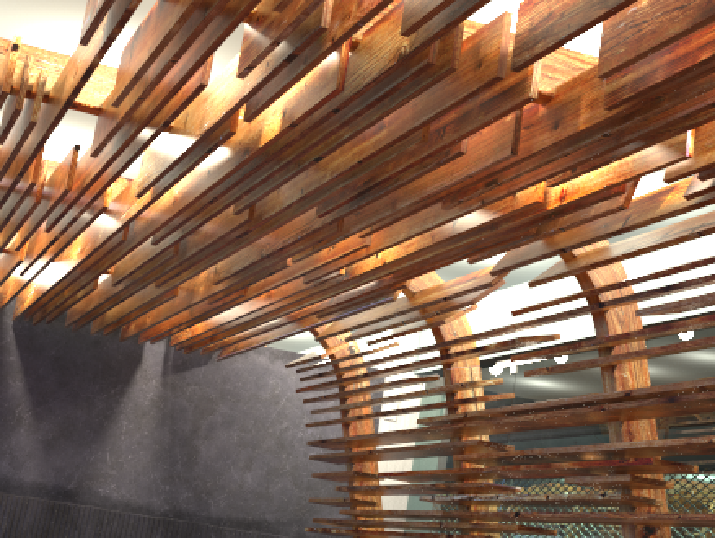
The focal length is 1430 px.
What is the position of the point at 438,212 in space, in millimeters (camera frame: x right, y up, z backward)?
(332, 231, -5791)

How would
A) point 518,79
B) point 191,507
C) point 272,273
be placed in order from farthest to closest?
point 191,507, point 272,273, point 518,79

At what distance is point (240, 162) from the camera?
17.3ft

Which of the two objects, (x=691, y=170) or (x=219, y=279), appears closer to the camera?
(x=691, y=170)

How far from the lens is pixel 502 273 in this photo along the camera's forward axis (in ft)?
20.8

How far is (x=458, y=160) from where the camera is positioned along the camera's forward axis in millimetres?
5128

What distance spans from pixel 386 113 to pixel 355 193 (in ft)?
3.38

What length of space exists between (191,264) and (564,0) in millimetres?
3922

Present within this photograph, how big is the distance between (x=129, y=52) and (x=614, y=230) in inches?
77.0

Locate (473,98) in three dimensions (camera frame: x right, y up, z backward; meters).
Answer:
(0.37, 0.55, -4.58)

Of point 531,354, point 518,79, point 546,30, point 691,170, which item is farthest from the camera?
point 531,354

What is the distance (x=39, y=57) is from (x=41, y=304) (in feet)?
13.5

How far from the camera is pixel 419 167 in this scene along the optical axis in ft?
16.8

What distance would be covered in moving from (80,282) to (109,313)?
1.33 metres

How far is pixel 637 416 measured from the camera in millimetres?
5909

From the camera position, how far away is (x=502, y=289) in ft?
32.4

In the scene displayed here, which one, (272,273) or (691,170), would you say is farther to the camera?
(272,273)

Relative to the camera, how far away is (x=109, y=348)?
1038 cm

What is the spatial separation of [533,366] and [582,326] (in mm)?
793

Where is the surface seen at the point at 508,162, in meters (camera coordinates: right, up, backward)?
(0.52, 0.37, -4.89)

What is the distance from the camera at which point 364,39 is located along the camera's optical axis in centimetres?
440

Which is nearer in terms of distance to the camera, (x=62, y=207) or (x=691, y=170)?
(x=691, y=170)

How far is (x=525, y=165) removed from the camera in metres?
4.91
